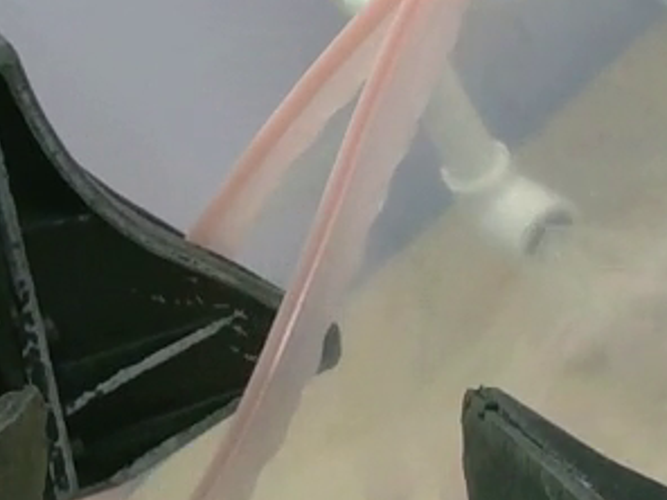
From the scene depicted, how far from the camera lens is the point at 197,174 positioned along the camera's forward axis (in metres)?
0.640

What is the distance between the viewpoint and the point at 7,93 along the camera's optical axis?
17.7 centimetres

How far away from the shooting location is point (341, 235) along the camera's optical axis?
0.202 m

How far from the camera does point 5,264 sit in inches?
7.02

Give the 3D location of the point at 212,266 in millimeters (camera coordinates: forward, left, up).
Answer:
(220, 27, -4)

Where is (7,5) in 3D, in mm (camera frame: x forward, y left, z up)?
(531, 181, 136)

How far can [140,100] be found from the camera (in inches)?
23.49

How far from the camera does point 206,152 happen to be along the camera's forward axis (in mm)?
637

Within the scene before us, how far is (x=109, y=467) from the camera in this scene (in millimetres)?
213

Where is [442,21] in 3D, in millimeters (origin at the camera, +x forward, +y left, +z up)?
(201, -22, 47)

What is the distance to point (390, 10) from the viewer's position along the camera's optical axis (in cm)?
19.9

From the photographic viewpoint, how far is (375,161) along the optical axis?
202mm
